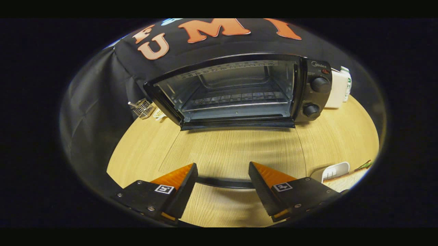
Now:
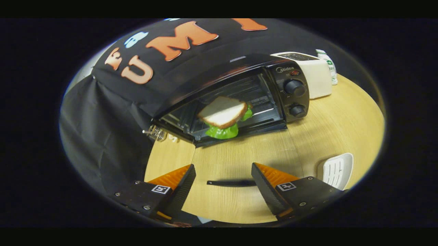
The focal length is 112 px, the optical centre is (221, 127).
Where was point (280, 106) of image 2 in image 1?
[297, 101]
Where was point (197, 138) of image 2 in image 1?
[186, 119]
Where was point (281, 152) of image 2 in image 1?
[281, 153]
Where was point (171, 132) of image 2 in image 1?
[160, 106]
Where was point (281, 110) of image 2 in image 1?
[296, 106]
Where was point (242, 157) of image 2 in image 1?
[233, 151]
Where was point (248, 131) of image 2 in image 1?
[250, 123]
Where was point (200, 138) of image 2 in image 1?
[190, 120]
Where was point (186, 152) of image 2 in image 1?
[167, 134]
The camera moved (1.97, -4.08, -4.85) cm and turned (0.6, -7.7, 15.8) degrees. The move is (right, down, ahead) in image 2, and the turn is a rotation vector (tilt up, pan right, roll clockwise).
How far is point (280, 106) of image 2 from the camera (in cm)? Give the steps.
Match in image 1: (297, 101)
Lens distortion: too large to triangulate
Depth by eye ~ 19.2 cm
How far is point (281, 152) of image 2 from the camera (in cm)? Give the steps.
Match in image 1: (281, 153)
Lens distortion: too large to triangulate
Depth by eye ~ 21.9 cm
